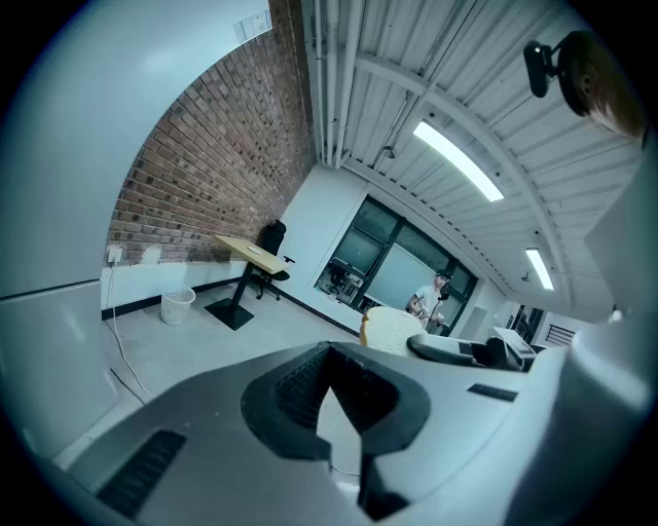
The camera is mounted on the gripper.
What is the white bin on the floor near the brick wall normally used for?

Holding waste

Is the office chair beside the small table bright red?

No, the office chair beside the small table is black.

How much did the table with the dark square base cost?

The photo cannot show its price.

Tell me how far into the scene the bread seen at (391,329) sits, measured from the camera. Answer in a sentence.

The estimated depth of the bread seen at (391,329) from the camera is 0.19 meters.

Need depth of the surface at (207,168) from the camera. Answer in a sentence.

The surface at (207,168) sits 0.88 meters from the camera.

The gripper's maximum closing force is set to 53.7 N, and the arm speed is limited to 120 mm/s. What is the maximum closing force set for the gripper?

53.7 N

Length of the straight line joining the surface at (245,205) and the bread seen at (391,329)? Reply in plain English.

Straight-line distance, the surface at (245,205) to the bread seen at (391,329): 1.94 meters.

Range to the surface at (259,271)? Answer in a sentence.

In camera coordinates, the surface at (259,271) has a depth of 2.55 meters.

